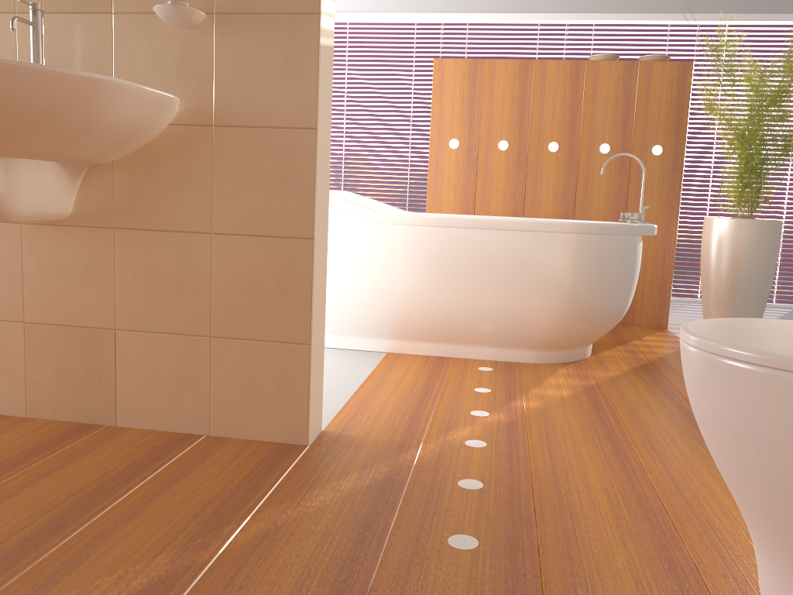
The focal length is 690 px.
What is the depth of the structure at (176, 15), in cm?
164.4
